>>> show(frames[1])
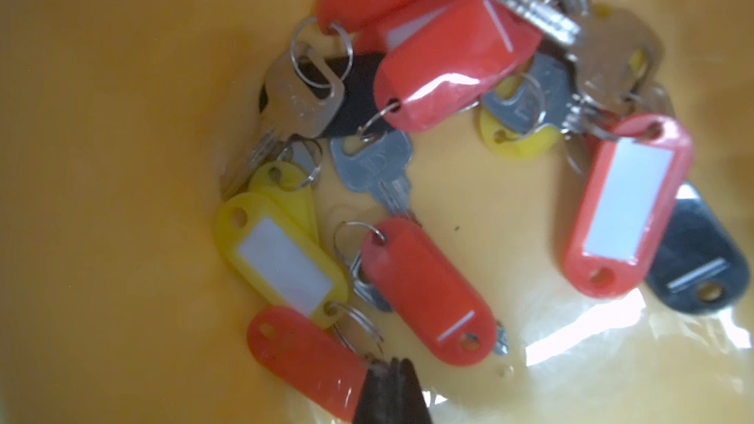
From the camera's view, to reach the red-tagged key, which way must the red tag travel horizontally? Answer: right
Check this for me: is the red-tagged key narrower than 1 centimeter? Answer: no
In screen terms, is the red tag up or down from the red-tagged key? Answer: down
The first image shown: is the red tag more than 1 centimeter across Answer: yes
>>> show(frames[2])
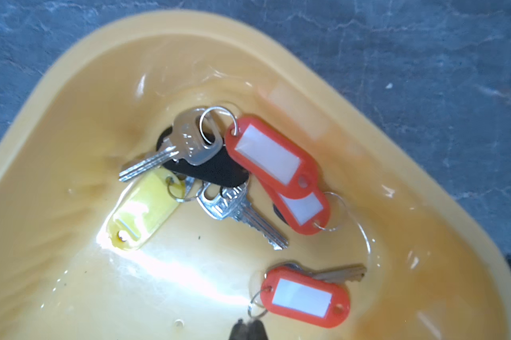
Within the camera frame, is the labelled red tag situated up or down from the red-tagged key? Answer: up
